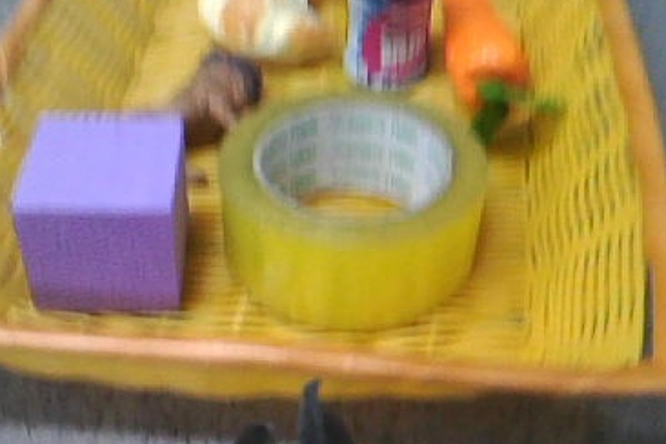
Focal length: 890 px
**Does the tape surpass 0.18 m in width? (Y/N)**
N

**I'd like the distance from the camera to the toy carrot.**
0.446 m

**How far apart are the tape at column 326, row 270 and the yellow basket at column 577, row 302 in real space, point to point?**
0.095 m

